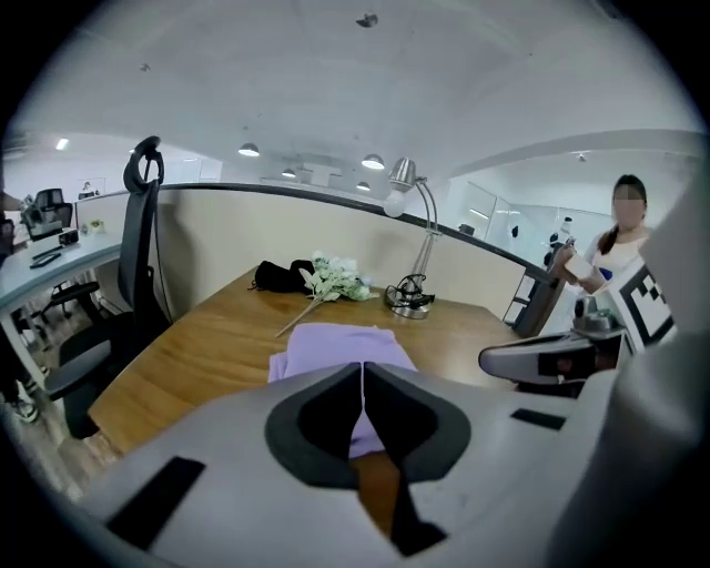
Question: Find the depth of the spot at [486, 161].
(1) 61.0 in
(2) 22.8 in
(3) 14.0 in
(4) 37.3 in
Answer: (1) 61.0 in

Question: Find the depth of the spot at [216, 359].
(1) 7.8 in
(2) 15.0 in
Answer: (1) 7.8 in

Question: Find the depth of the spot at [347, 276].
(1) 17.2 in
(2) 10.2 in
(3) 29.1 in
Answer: (1) 17.2 in

